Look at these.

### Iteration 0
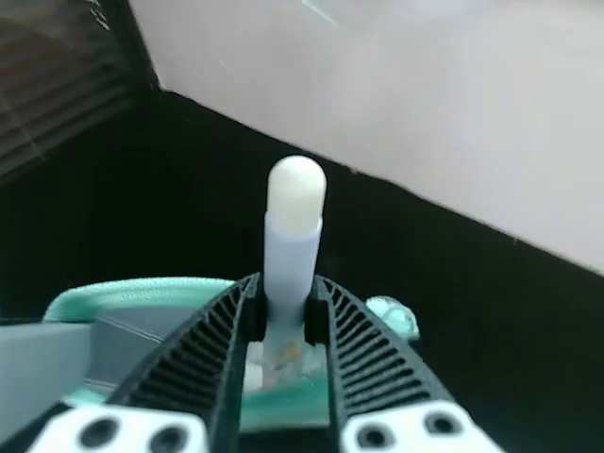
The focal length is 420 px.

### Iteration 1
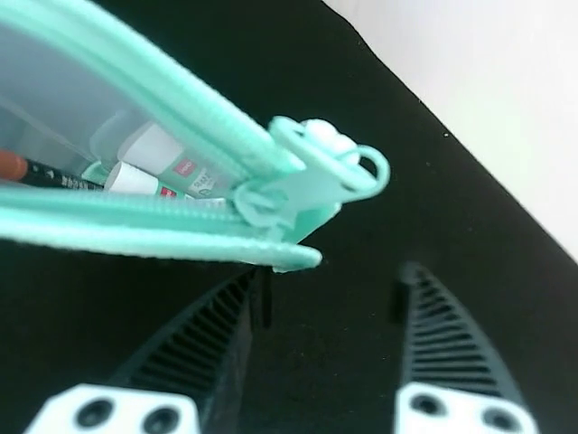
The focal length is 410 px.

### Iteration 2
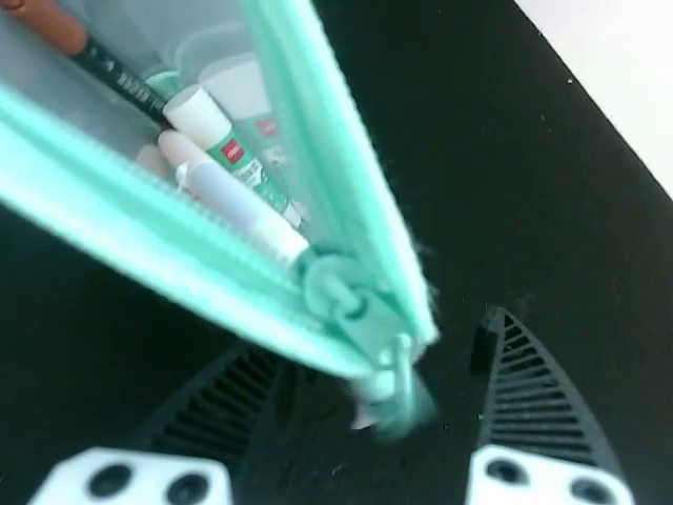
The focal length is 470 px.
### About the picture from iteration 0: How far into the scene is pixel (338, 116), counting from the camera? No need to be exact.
About 0.50 metres.

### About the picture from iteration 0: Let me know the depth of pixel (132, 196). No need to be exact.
Roughly 0.50 metres from the viewpoint.

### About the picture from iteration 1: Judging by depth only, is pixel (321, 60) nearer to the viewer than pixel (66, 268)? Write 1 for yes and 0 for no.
0

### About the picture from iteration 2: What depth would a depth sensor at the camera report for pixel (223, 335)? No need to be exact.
Its depth is about 0.25 metres.

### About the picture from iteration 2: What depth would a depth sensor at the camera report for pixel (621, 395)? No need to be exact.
The depth is 0.31 metres.

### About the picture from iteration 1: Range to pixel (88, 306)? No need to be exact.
0.26 metres from the camera.

